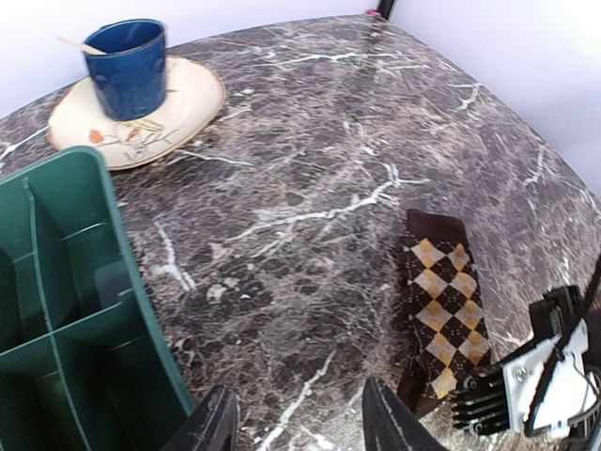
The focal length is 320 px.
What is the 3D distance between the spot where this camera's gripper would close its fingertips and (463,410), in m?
0.10

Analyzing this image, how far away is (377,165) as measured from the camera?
1.096 ft

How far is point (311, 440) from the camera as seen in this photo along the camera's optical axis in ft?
0.62

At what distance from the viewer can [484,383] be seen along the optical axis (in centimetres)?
12.6

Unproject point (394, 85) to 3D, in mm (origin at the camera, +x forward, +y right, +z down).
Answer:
(437, 153, -211)

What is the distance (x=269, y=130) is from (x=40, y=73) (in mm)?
344

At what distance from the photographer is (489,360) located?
0.741 ft

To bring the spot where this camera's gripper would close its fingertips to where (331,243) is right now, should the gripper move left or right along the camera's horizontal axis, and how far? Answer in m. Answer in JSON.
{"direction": "right", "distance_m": 0.031}

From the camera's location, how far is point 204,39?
437 mm

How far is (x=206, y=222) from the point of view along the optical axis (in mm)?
267

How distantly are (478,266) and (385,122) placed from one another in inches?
8.13

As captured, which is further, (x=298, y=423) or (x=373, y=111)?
(x=373, y=111)

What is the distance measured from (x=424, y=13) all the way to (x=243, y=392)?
81.4cm

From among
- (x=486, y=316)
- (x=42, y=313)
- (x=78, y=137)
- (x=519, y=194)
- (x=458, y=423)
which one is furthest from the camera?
(x=519, y=194)

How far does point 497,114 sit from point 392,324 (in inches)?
17.67

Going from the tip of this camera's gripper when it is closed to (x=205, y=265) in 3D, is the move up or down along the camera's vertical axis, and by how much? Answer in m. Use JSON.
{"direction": "up", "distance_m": 0.021}

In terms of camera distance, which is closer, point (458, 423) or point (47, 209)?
point (458, 423)

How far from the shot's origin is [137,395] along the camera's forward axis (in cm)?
18.3

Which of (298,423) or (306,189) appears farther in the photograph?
(306,189)

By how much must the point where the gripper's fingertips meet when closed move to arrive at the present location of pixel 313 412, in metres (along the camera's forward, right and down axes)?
(0.109, 0.012, 0.077)

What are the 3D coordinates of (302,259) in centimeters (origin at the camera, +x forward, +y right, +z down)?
(26.2, 0.8, 2.7)

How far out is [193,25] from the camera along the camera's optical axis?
0.43m

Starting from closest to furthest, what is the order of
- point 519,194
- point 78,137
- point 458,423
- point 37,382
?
1. point 458,423
2. point 37,382
3. point 78,137
4. point 519,194

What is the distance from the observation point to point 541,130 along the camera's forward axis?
1.697 ft

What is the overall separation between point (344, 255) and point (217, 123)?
196 mm

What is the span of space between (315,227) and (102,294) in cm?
18.6

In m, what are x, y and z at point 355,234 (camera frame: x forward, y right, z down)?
(0.283, 0.056, 0.007)
